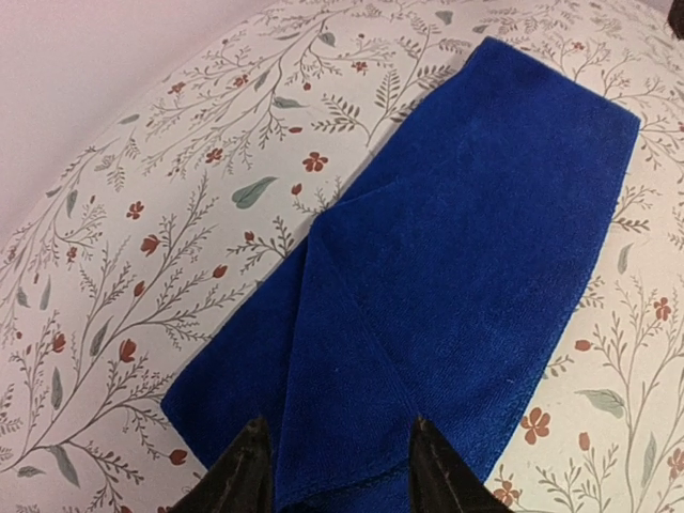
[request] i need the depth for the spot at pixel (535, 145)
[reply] approximately 0.199 metres
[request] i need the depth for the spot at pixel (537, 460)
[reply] approximately 0.135 metres
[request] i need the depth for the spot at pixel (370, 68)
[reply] approximately 0.270 metres
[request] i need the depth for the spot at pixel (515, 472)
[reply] approximately 0.135 metres
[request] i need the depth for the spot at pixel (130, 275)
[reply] approximately 0.221 metres
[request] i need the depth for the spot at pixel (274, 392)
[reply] approximately 0.167 metres
